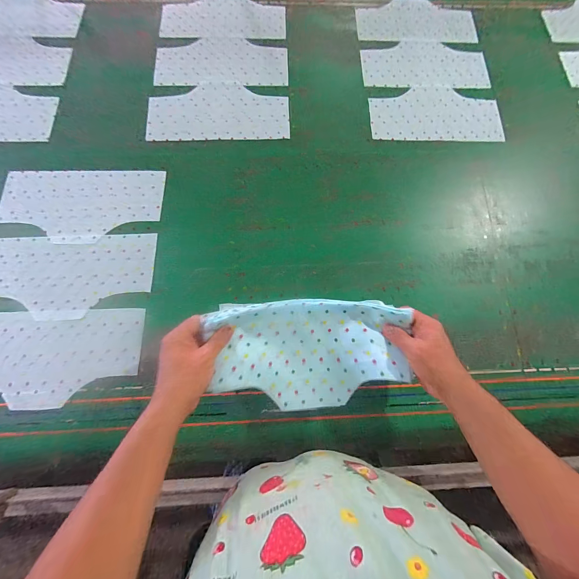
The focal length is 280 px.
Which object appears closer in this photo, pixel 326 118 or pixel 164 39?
pixel 326 118

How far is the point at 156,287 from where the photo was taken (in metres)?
0.565

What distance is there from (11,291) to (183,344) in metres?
0.429

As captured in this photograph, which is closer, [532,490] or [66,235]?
[532,490]

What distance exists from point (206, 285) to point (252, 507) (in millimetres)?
364

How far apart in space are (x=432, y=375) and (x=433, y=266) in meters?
0.267

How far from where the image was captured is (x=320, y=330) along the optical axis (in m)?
0.468

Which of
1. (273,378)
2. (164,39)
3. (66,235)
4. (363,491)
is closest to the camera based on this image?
(363,491)

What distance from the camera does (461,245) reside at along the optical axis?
1.887 ft

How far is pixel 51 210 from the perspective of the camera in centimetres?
60.4

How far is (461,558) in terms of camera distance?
0.844 ft

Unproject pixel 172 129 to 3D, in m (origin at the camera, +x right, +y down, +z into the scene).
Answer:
(-0.268, -0.373, 0.645)

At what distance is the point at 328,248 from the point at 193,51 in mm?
632

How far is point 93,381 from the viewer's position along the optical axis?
1.765 feet

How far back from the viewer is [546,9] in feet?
2.415

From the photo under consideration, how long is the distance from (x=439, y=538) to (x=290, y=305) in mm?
313

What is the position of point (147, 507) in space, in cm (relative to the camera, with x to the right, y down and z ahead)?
(-16.1, 24.9, 35.0)

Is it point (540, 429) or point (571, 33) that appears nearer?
point (540, 429)

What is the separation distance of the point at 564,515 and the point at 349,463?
0.756ft

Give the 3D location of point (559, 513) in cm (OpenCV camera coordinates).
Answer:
(29.4, 24.1, 30.8)

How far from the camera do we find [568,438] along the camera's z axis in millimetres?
595

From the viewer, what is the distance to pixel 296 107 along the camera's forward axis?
65.6 centimetres

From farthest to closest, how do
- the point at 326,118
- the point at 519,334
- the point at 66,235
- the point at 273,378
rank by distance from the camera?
1. the point at 326,118
2. the point at 66,235
3. the point at 519,334
4. the point at 273,378
